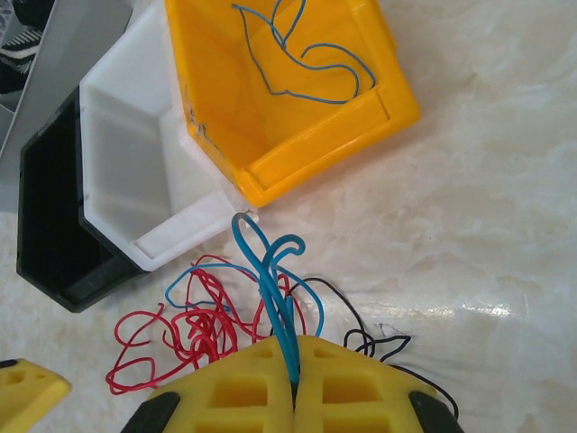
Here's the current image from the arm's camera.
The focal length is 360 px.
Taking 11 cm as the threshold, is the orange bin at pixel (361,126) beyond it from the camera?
Yes
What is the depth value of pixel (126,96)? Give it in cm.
That's 34.5 cm.
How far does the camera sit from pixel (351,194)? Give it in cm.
Roughly 23.7 cm.
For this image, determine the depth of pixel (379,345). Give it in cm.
About 20.8 cm from the camera.
